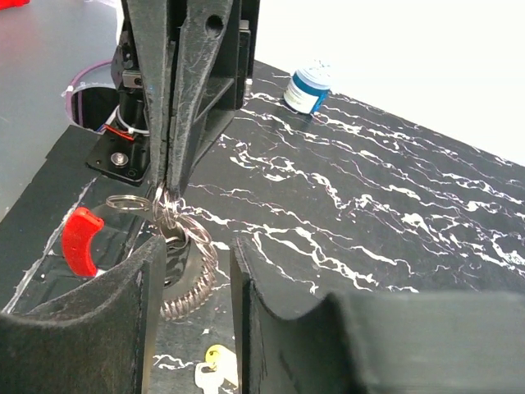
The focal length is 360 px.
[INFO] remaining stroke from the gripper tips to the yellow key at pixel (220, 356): 1.7cm.
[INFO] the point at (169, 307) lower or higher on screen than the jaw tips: Lower.
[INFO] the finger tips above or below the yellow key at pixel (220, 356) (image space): Above.
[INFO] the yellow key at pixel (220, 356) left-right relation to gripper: Right.
